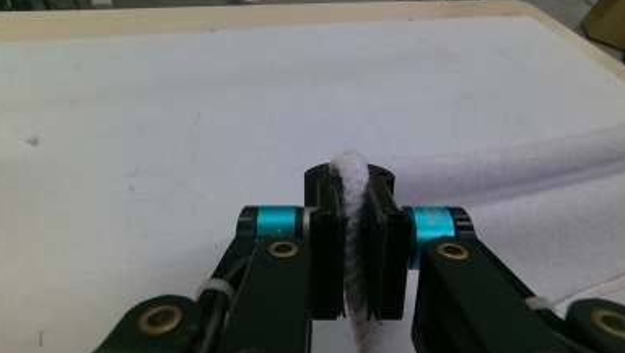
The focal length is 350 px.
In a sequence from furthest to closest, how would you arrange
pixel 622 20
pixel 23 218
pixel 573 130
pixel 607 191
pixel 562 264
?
pixel 622 20, pixel 573 130, pixel 607 191, pixel 562 264, pixel 23 218

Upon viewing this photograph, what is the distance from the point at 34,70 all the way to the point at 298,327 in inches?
9.51

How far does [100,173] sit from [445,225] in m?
0.165

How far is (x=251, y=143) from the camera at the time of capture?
20.7cm

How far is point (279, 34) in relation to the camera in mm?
289

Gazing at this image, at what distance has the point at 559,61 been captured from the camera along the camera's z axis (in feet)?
1.215

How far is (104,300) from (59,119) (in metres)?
0.110

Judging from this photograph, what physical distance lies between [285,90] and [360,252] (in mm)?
176

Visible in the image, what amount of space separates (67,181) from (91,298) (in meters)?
0.062

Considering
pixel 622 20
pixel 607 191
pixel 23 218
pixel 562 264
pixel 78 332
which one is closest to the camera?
pixel 78 332

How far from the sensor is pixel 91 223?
0.515 feet

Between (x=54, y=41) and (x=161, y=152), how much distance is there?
12.2 cm

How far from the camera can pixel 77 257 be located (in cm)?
14.6

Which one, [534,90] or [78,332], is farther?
[534,90]

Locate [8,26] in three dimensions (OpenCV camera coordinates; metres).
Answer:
(-0.204, -0.101, 0.236)

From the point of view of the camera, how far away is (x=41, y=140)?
0.179 meters

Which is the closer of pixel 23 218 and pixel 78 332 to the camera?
pixel 78 332

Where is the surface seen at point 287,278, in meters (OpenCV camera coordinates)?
(-0.004, 0.018, 0.063)

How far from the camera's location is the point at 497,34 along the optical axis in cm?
37.9

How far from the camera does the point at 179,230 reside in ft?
0.538

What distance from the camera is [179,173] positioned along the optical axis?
184 mm

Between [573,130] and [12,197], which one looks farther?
[573,130]

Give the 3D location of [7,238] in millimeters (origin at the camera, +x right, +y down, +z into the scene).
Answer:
(-127, 26, 146)
